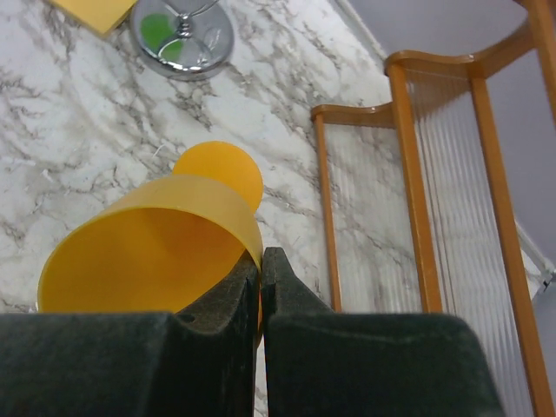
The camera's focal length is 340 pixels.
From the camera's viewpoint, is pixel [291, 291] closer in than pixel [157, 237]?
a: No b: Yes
b
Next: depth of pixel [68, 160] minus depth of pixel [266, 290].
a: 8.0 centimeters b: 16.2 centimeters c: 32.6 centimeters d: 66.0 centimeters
c
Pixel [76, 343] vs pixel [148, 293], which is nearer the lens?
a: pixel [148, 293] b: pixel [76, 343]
b
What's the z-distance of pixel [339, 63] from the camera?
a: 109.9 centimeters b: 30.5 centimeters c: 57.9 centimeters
c
